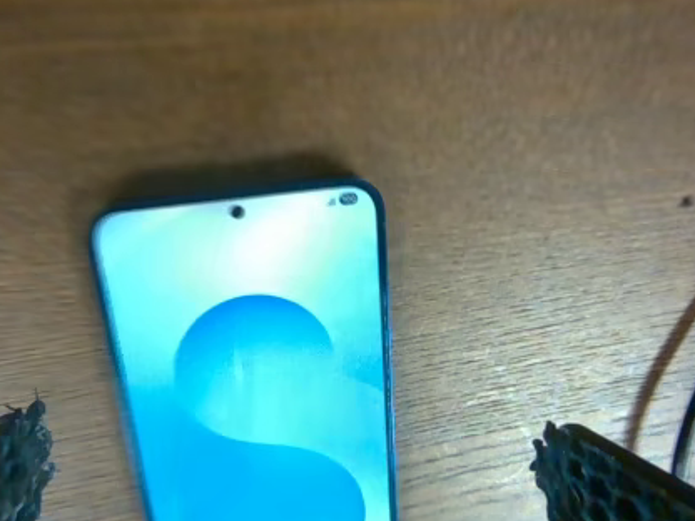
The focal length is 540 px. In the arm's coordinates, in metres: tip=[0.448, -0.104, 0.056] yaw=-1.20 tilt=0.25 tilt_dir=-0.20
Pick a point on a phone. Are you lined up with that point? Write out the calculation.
Phone: pixel (244, 274)
Where the gripper would land: (273, 335)
Error right in the picture ≈ -0.008 m
Error up in the picture ≈ 0.018 m
Picture right, in the arm's axes = (cos(yaw), sin(yaw)) = (cos(-1.20), sin(-1.20)) = (0.362, -0.932)
Picture up, in the arm's axes = (-sin(yaw), cos(yaw)) = (0.932, 0.362)
Move = error right · picture right + error up · picture up = -0.008 · (0.362, -0.932) + 0.018 · (0.932, 0.362) = (0.014, 0.014) m
Goal = tip + move = (0.448, -0.104) + (0.014, 0.014) = (0.462, -0.090) m
Distance to move = √(0.014² + 0.014²) = 0.01980 m
Lined up (within 0.02 m)? 0.01980 < 0.02, so yes
